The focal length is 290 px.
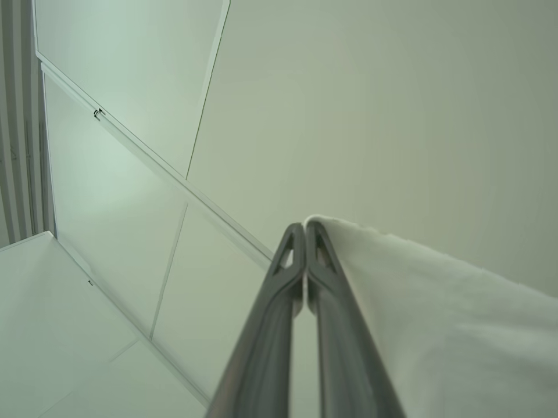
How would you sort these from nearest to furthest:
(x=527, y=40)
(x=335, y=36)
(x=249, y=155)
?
(x=527, y=40) → (x=335, y=36) → (x=249, y=155)

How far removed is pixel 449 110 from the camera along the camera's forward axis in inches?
16.05

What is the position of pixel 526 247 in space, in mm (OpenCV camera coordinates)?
(382, 60, 415)

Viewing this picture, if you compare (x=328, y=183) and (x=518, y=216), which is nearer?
(x=518, y=216)

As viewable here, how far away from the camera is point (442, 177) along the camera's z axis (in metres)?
0.443

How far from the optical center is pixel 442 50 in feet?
1.265

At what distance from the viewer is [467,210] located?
17.38 inches

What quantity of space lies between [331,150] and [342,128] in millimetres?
43

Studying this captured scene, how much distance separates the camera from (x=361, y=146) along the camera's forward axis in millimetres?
493

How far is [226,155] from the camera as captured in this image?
61.5 cm

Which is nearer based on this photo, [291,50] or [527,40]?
[527,40]

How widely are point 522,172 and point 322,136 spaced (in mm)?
311

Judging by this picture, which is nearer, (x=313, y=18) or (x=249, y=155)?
(x=313, y=18)

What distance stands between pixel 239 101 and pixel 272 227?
0.268 meters

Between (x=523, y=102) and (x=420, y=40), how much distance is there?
164 millimetres

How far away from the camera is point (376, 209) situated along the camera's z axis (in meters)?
0.515

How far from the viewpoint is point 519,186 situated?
15.51 inches

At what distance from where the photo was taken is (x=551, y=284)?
413 millimetres

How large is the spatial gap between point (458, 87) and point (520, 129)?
102 millimetres

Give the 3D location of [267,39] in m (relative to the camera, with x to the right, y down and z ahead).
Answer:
(-0.021, -0.303, 0.509)

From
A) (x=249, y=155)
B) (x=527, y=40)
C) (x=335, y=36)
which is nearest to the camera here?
(x=527, y=40)

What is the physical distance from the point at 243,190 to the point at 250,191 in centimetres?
1.5

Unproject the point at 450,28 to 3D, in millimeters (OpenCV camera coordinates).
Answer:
(235, -248, 371)
